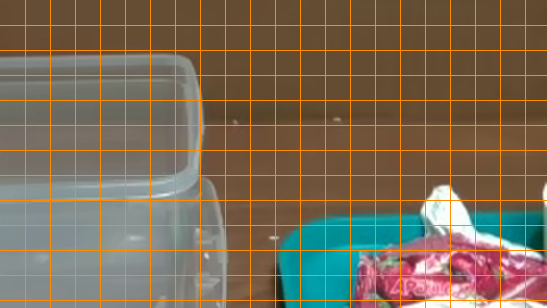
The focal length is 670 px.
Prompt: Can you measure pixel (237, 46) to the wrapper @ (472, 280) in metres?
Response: 0.326 m.

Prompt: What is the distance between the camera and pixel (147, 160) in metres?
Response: 0.480 m.

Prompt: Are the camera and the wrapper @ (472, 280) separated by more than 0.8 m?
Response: No.

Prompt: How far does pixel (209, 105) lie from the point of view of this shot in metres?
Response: 0.618 m.

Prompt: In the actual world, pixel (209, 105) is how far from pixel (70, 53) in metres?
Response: 0.132 m.

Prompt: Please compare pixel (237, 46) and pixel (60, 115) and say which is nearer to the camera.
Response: Pixel (60, 115).

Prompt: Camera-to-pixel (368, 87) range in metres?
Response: 0.623 m.

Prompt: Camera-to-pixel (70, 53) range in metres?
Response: 0.585 m.

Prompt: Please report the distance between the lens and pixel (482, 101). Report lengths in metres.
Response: 0.639 m.

